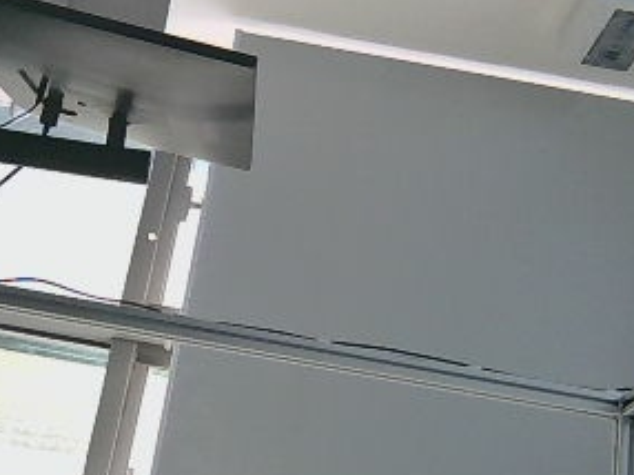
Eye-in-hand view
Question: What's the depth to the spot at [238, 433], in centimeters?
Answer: 253.7 centimeters.

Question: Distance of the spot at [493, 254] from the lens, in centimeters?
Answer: 282.0 centimeters.

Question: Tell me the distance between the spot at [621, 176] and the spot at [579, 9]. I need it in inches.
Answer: 20.6 inches.

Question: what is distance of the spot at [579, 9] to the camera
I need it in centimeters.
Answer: 264.0 centimeters.

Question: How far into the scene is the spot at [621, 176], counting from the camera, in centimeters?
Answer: 293.0 centimeters.

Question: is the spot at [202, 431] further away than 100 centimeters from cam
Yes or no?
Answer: Yes.

